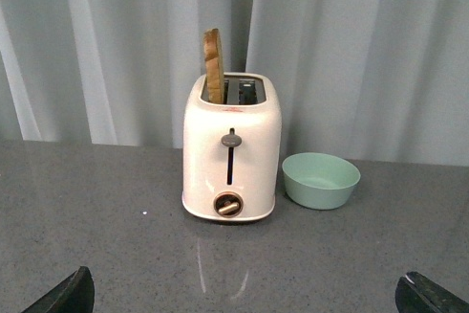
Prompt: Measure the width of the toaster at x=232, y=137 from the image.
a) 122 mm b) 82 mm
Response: a)

